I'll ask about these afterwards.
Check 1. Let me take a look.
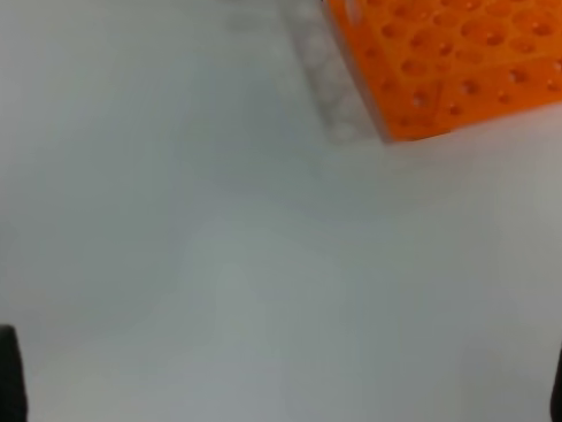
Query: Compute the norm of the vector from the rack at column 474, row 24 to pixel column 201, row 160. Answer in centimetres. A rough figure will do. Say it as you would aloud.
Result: Eighteen centimetres.
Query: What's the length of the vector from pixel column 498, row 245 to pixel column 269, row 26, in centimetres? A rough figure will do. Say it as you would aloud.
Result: Twenty-three centimetres.
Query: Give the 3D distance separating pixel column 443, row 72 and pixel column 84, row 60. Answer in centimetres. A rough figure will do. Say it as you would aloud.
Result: Twenty-five centimetres.
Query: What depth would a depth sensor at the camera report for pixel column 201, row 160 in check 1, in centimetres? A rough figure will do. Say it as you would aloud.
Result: Forty-three centimetres.
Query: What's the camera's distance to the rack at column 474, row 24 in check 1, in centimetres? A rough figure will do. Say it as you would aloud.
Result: Forty-two centimetres.
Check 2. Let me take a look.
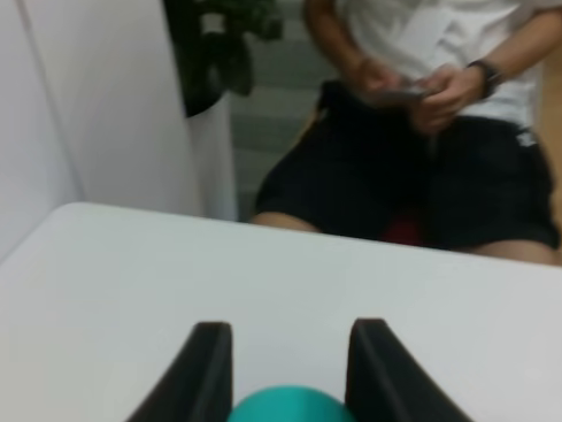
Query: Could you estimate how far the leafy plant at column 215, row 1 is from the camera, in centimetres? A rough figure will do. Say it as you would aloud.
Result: One hundred thirty-six centimetres.
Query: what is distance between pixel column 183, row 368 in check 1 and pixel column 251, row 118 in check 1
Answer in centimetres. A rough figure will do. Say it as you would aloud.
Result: Eighteen centimetres.
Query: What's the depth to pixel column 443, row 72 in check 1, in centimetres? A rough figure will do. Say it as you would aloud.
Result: Thirty-nine centimetres.
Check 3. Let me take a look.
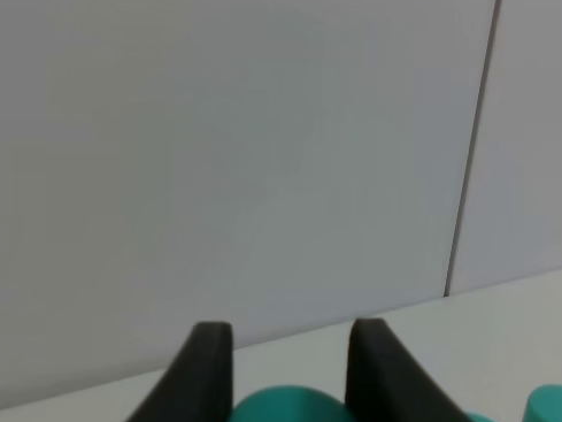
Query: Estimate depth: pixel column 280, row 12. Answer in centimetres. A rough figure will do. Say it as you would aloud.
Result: Thirty-five centimetres.
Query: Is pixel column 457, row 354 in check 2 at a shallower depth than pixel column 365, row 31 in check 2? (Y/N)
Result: Y.
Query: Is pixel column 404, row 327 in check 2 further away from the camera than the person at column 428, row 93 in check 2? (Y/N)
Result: N.
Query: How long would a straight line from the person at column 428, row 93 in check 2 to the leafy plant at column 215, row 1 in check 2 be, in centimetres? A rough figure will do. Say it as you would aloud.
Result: Fifty centimetres.
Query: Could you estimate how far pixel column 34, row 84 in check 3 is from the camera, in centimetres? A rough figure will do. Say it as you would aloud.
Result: Thirty-one centimetres.
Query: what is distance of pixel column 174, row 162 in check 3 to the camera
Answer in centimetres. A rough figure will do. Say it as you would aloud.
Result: Thirty-six centimetres.
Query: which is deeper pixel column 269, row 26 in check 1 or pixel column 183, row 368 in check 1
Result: Pixel column 269, row 26 in check 1.
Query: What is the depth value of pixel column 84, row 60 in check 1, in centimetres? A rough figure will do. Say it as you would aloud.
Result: Forty-nine centimetres.
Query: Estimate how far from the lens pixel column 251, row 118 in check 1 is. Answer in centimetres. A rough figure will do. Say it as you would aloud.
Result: Forty-five centimetres.
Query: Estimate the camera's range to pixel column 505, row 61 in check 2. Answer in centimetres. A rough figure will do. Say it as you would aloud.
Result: One hundred twenty centimetres.
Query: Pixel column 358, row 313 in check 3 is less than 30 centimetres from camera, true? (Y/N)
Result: N.
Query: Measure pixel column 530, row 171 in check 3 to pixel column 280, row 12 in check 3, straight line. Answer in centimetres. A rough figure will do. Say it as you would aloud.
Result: Twenty-two centimetres.
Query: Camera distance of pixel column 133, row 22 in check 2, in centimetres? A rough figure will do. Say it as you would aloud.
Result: Ninety-eight centimetres.
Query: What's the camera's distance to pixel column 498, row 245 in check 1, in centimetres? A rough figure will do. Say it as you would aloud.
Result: Thirty-nine centimetres.
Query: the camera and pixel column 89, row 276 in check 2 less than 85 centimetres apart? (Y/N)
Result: Y.
